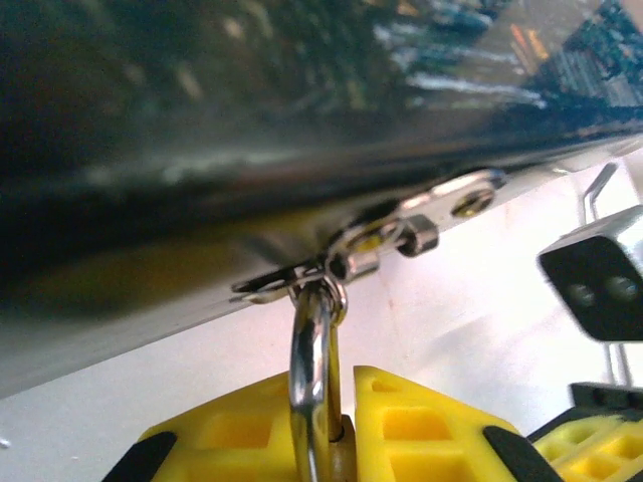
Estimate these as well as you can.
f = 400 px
1. Distance of the silvery metal hasp located at (397, 236) from the lens? [m] Use a full sentence.
Seen from the camera, the silvery metal hasp located at (397, 236) lies at a depth of 0.067 m.
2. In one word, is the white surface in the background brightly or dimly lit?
Brightly
3. I'd like the distance from the camera to the surface at (475, 279). [m] Use a full sentence.
Measured from the camera, the surface at (475, 279) is 0.216 m away.
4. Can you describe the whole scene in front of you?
A dark, glossy object with a painted-looking pattern fills the top of the view, with a small silvery metal fastening on its edge. A shiny metal shackle hangs at the fastening, close to yellow gripper fingers at the bottom. Behind them is a bright white surface, with a grey and black metal part at the right.
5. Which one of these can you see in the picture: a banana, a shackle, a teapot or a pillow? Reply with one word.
Shackle
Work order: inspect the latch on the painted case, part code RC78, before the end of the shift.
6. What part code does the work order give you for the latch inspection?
Part code RC78
7. What's the range from the camera to the surface at (172, 404)? [m] Use a full sentence.
Looking through the camera, the surface at (172, 404) is about 0.111 m away.
